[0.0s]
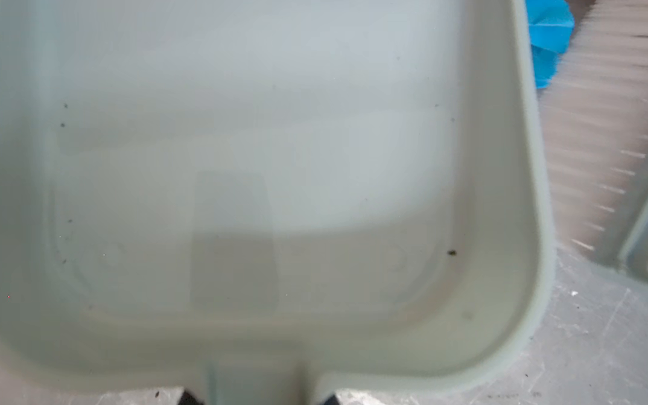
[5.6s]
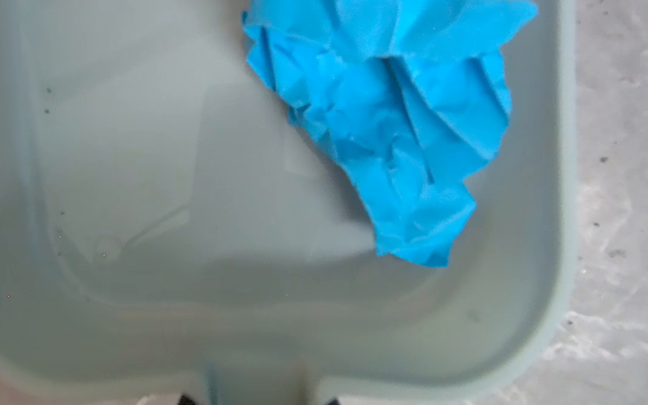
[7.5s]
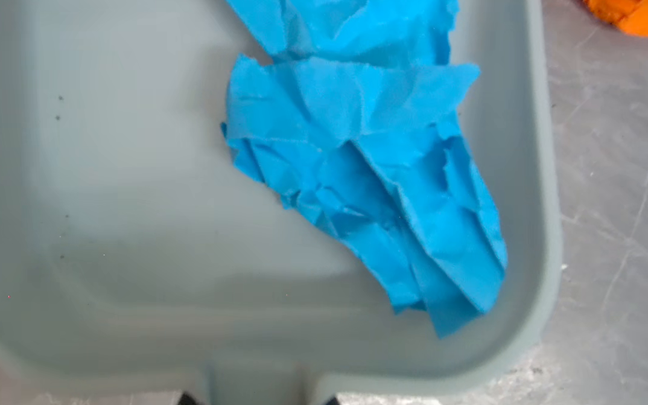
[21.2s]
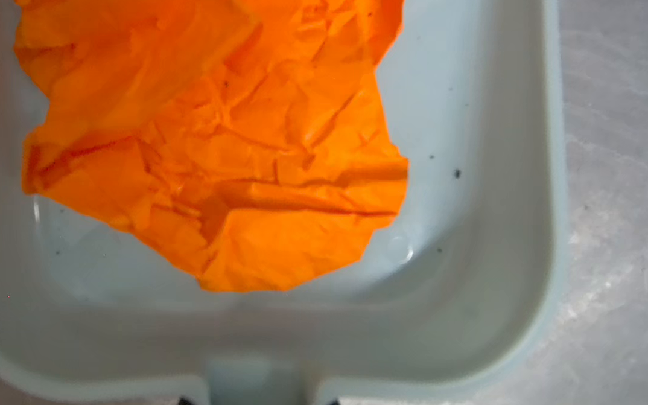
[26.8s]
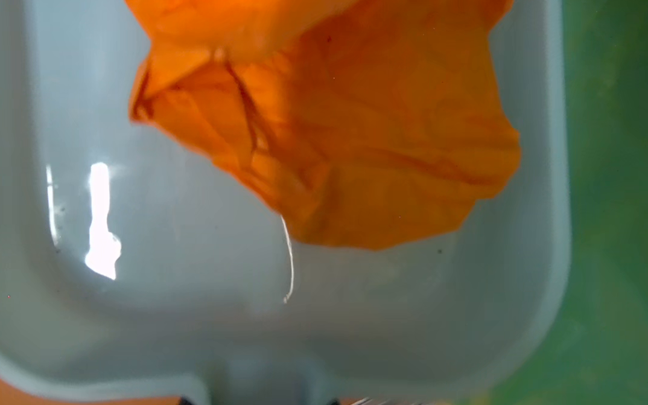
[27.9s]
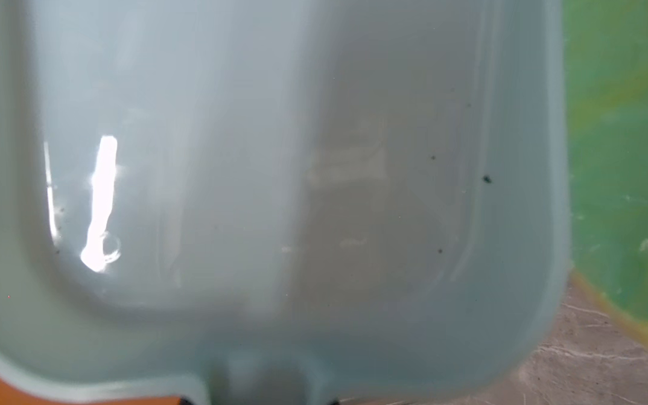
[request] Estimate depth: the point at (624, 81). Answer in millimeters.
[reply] 173 mm.
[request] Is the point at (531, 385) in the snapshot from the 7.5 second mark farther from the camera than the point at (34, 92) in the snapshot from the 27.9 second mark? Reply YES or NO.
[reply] YES.
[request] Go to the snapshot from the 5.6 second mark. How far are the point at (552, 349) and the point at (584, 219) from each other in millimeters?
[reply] 36 mm.
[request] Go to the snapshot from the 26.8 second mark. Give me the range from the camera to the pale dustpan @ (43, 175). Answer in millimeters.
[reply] 90 mm.
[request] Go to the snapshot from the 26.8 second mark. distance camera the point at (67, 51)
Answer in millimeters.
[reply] 90 mm.
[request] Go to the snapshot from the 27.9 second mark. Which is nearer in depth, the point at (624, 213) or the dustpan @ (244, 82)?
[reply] The dustpan @ (244, 82).
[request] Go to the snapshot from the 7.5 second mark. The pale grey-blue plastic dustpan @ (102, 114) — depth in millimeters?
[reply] 96 mm.
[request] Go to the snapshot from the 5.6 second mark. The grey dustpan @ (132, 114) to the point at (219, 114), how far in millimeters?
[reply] 22 mm.
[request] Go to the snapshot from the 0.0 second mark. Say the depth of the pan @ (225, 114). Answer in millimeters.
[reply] 107 mm.
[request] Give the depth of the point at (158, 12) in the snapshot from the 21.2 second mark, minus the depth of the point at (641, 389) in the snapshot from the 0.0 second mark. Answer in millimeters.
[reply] -166 mm.
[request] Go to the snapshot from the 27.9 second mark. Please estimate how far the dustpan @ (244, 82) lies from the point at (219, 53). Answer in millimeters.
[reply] 9 mm.
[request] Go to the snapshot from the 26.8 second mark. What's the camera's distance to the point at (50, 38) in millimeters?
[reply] 89 mm.
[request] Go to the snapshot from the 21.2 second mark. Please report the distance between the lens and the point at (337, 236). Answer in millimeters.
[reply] 86 mm.
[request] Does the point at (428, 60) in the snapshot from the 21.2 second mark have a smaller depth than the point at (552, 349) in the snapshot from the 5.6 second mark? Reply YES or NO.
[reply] YES.
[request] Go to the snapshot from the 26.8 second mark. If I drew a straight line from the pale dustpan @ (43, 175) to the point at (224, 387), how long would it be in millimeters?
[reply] 64 mm.
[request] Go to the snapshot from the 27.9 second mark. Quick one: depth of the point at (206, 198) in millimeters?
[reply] 97 mm.
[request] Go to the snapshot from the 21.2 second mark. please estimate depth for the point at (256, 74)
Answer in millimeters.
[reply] 82 mm.
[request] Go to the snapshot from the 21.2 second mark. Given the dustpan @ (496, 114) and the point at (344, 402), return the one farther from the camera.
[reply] The point at (344, 402).
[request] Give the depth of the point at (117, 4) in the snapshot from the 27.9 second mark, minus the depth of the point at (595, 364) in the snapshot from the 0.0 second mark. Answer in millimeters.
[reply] -143 mm.
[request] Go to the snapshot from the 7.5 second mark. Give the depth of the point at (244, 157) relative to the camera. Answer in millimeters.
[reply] 93 mm.
